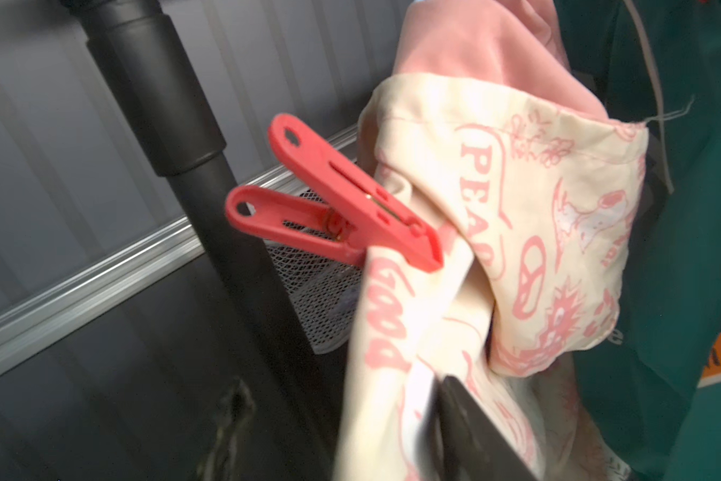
the red clothespin at pixel column 355, row 225 distance (gripper tips): 4.2 cm
